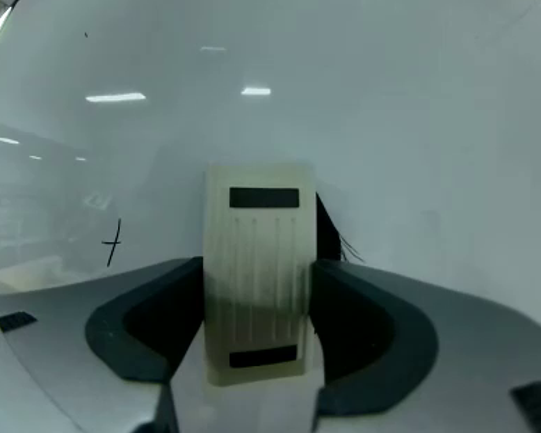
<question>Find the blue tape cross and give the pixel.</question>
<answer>not found</answer>
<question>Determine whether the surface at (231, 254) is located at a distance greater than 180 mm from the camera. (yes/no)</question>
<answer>no</answer>
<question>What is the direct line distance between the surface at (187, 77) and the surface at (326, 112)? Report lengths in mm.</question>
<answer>107 mm</answer>
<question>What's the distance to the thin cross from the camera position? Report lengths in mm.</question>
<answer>141 mm</answer>
